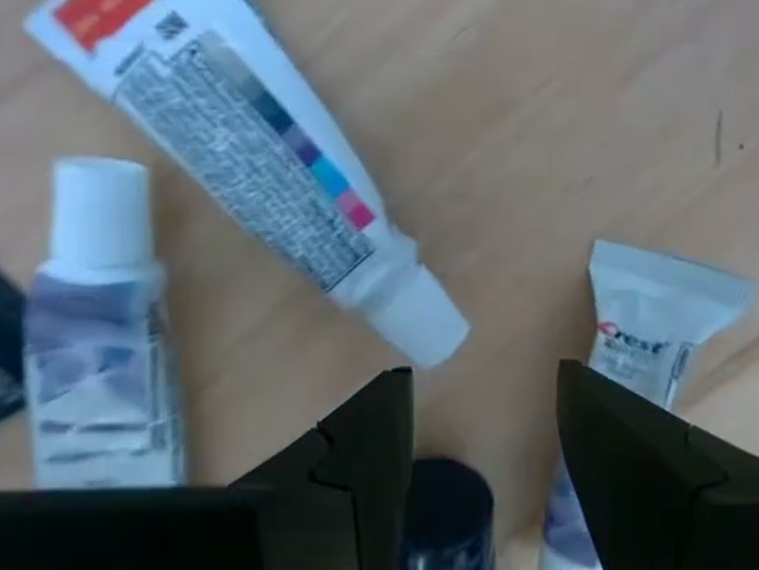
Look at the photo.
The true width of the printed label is 0.9 inches.
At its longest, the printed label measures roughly 2.1 inches.
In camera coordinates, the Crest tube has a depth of 5.0 inches.
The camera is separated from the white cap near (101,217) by 3.6 inches.
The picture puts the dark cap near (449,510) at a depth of 5.0 inches.
